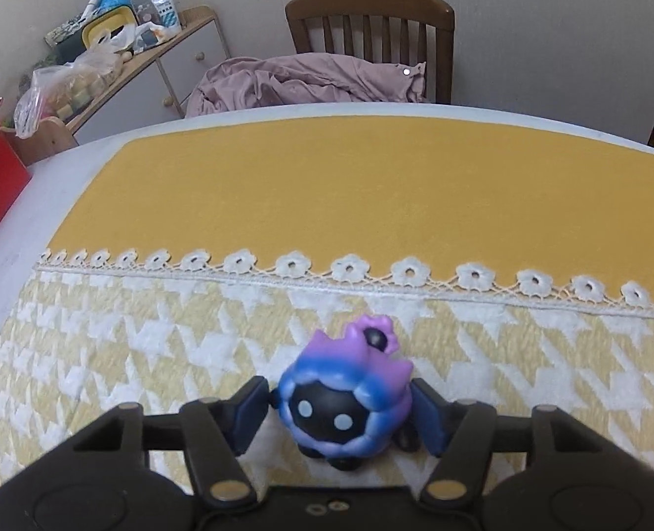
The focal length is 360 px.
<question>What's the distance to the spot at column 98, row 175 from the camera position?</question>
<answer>36.2 cm from the camera.</answer>
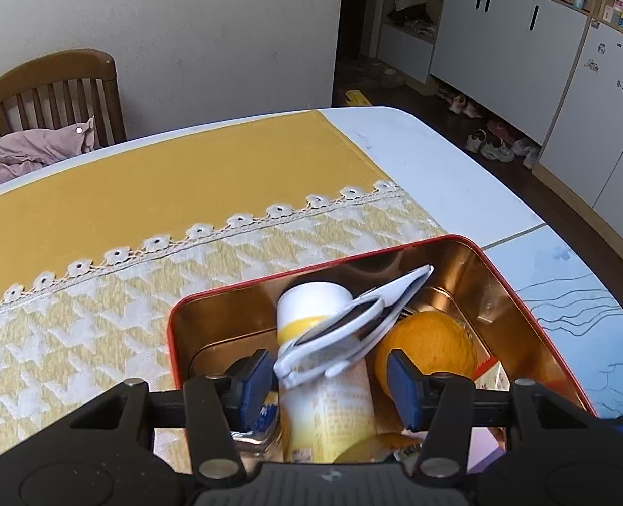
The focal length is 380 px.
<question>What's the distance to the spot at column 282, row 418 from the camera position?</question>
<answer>16.9 cm from the camera.</answer>
